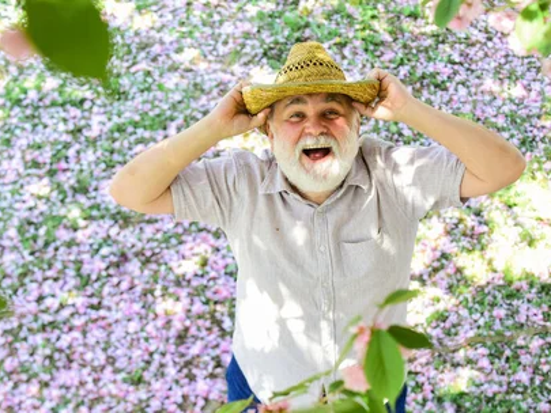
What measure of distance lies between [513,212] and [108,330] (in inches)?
93.2

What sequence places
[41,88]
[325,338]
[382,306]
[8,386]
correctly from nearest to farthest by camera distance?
1. [382,306]
2. [325,338]
3. [8,386]
4. [41,88]

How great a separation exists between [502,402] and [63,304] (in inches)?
87.1

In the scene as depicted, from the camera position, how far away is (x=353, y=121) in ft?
5.54

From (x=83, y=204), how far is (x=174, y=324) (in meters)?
0.99

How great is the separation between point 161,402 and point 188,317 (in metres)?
0.48

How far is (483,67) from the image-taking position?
4935mm

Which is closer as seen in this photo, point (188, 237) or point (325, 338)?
point (325, 338)

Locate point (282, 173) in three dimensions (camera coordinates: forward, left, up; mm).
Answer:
(1686, -17, 84)

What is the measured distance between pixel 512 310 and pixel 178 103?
2.42 meters

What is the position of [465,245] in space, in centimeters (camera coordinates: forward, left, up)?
(380, -106, -22)

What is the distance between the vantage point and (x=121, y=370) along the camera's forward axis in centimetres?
325

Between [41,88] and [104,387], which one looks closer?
[104,387]

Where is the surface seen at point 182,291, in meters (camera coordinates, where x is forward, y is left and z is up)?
(3.54, 0.49, -0.45)

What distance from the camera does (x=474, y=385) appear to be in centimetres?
323

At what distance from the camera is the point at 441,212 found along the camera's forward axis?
3.94 meters

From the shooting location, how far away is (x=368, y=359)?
0.55 m

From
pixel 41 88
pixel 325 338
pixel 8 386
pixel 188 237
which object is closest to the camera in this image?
pixel 325 338

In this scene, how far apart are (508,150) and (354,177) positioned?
0.36m

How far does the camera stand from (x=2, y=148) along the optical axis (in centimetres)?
414

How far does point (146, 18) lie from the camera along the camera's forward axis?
5.04 m

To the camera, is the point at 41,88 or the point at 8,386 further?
the point at 41,88

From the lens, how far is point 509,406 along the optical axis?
3.16 m
